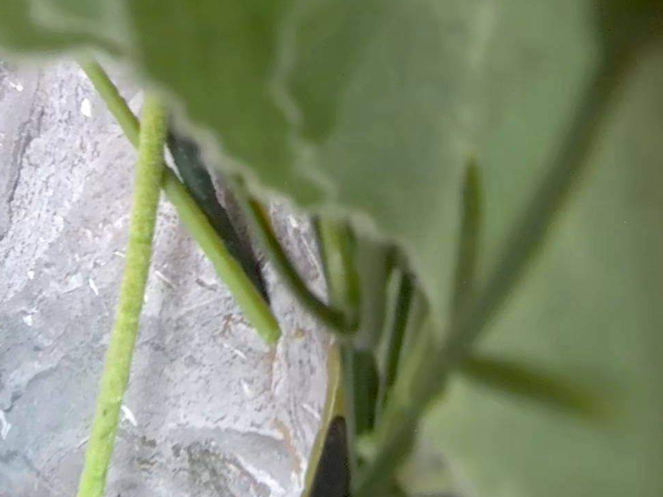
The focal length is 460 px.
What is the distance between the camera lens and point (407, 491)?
7.7 cm

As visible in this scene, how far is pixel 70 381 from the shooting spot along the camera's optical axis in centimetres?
19.2

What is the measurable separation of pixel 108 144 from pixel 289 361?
0.090m

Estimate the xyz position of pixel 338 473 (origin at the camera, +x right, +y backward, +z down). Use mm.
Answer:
(1, -80, 33)

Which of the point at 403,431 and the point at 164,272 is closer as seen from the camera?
the point at 403,431

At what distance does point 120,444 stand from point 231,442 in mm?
58

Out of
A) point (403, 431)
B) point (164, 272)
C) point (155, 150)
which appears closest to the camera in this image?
point (403, 431)

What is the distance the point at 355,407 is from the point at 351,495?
0.043ft

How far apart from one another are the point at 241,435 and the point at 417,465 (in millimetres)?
74

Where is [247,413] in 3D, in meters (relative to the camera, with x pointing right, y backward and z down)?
(-0.023, -0.137, 0.042)

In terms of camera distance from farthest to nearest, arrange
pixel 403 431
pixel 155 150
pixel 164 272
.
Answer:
1. pixel 164 272
2. pixel 155 150
3. pixel 403 431

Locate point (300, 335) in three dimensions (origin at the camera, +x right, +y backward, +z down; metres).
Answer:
(-0.008, -0.120, 0.019)

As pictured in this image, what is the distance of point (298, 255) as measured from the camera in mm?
116

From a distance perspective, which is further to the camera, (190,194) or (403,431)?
(190,194)

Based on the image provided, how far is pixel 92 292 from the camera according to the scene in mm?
172

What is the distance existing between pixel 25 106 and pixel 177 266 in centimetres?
9.8

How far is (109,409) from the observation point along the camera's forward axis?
13.5 cm

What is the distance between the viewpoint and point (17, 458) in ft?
0.754

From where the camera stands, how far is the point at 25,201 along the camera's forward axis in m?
0.191

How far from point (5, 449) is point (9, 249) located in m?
0.092

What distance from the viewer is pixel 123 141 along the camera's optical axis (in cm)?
14.9

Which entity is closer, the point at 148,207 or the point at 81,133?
the point at 148,207

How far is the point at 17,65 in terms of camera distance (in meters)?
0.178
